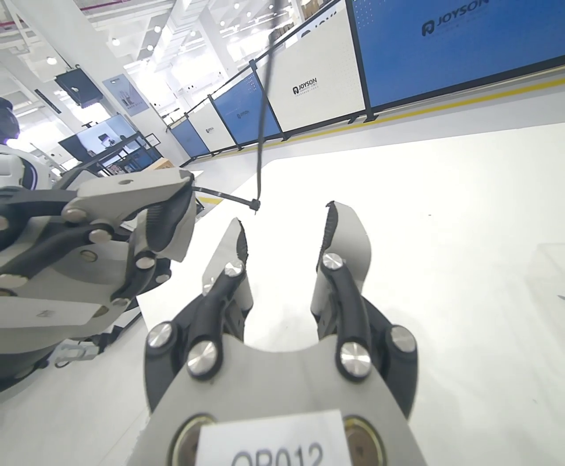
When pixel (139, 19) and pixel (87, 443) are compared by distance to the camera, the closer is pixel (87, 443).
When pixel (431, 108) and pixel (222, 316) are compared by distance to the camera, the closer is pixel (222, 316).
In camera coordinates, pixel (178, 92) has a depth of four hundred thirty-three centimetres.
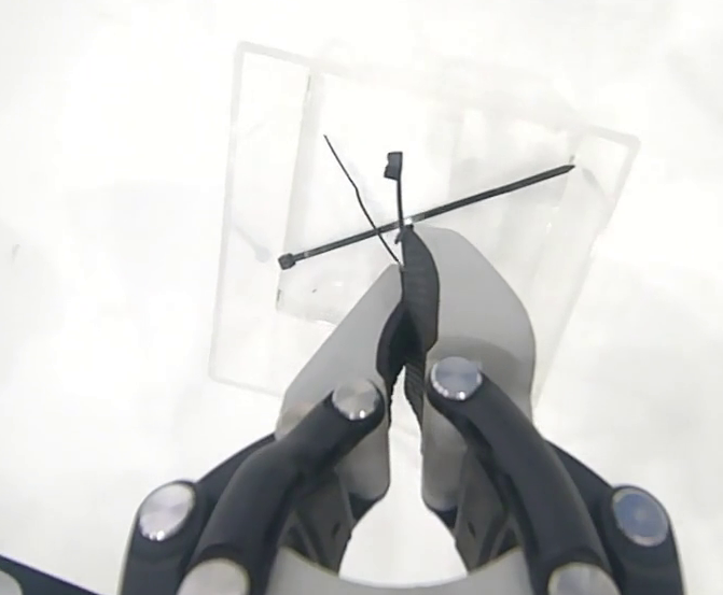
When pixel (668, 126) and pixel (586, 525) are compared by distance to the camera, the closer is pixel (586, 525).
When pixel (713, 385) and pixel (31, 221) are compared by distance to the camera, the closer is pixel (713, 385).
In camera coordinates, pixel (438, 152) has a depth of fifteen centimetres.
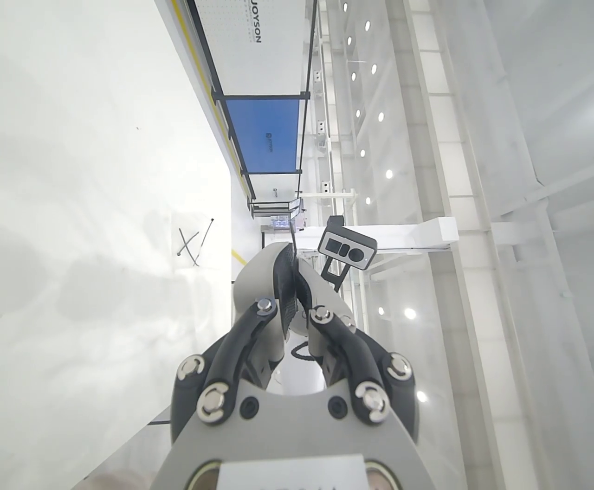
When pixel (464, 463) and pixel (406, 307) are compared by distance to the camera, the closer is pixel (464, 463).
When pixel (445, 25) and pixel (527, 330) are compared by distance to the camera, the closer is pixel (527, 330).
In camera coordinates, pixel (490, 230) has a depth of two hundred ten centimetres.
